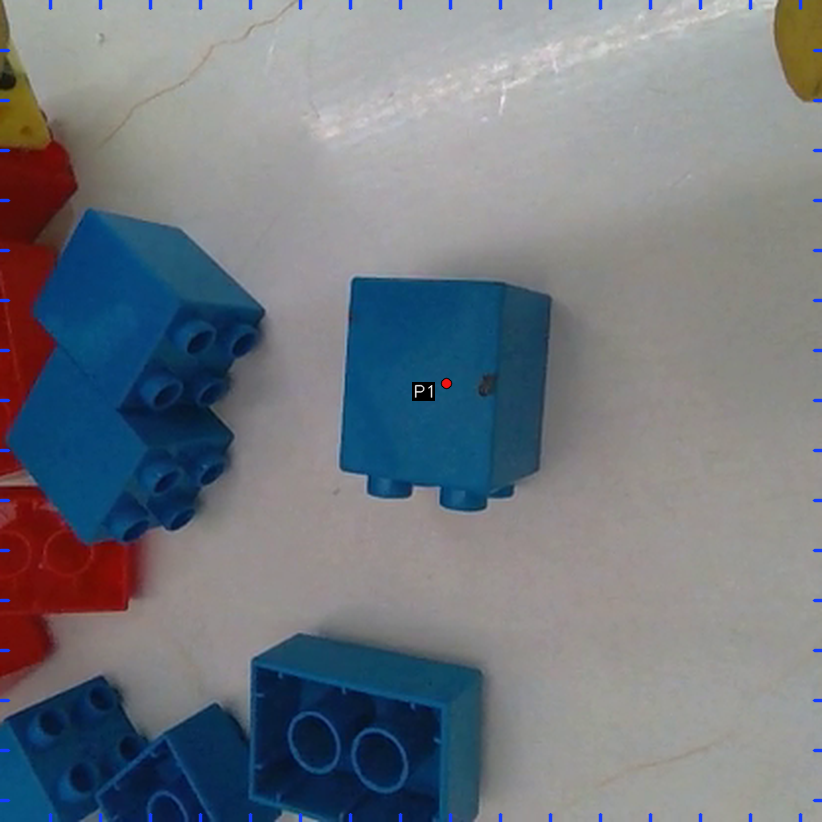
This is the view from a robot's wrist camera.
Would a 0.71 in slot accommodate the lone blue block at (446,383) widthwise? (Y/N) N
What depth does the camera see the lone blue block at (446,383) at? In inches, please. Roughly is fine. It's roughly 6 in from the lens.
